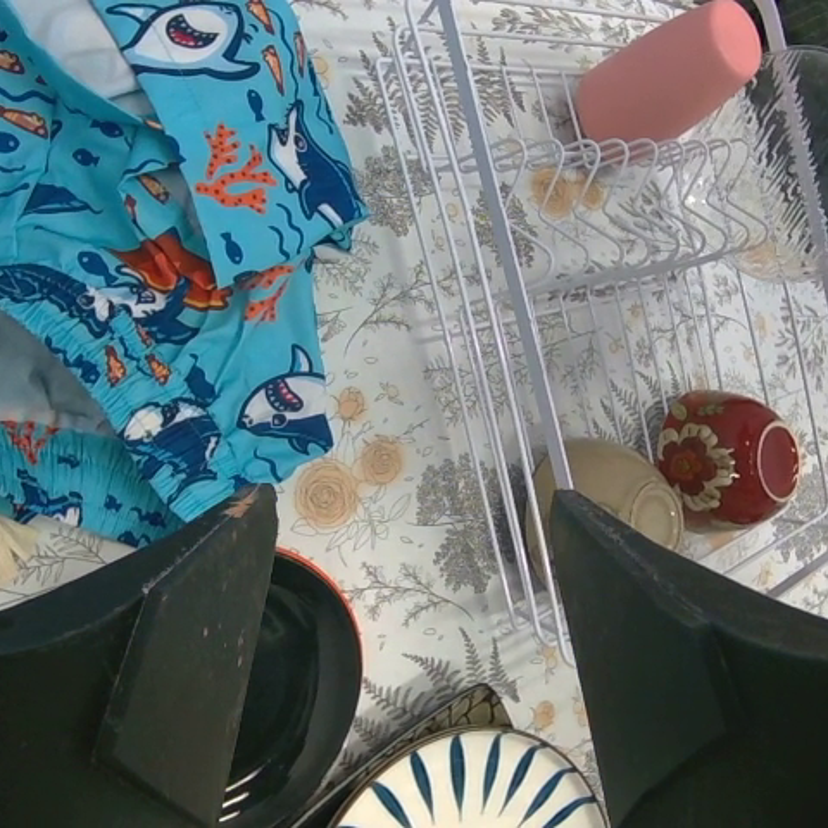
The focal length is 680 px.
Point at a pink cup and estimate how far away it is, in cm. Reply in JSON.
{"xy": [678, 73], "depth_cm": 43.5}
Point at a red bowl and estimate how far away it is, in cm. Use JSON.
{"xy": [728, 452], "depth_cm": 47.8}
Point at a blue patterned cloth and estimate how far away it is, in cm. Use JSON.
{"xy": [30, 197], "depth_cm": 30.4}
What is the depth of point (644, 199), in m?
0.561
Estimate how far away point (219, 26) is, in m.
0.330
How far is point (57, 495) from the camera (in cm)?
29.6
